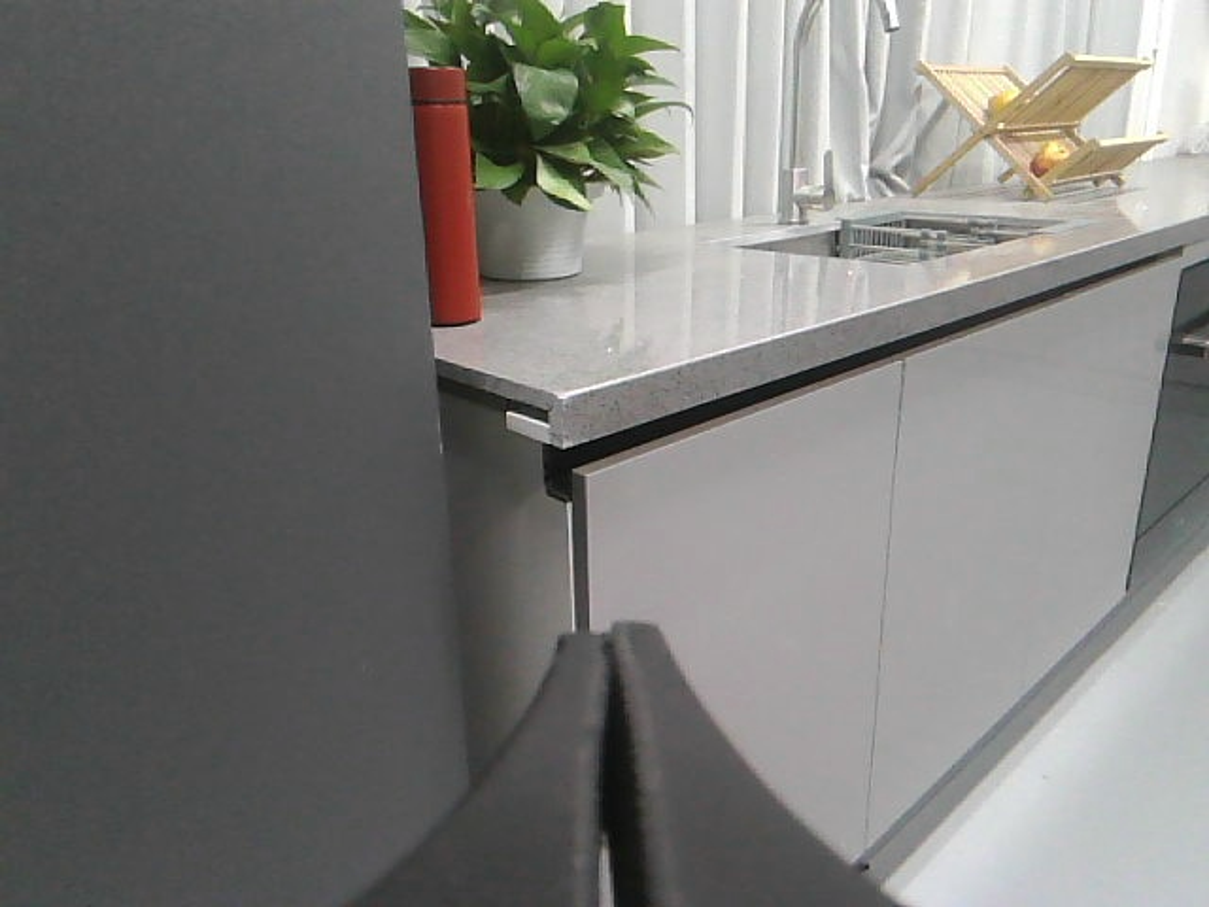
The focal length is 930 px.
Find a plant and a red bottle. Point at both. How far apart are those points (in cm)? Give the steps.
Plant: at (539, 104), depth ≈ 101.9 cm
Red bottle: at (446, 189), depth ≈ 90.1 cm
Offset in the image plane ≈ 14.8 cm
Depth offset = 101.9 - 90.1 = 11.8 cm
Total distance = √(offset in the image plane² + depth offset²) = √(14.8² + 11.8²) = 18.9 cm
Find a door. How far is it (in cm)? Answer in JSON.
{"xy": [208, 435], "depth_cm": 55.7}
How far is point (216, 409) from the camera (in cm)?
55.6
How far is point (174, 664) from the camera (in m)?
0.58
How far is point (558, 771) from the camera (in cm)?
8.0
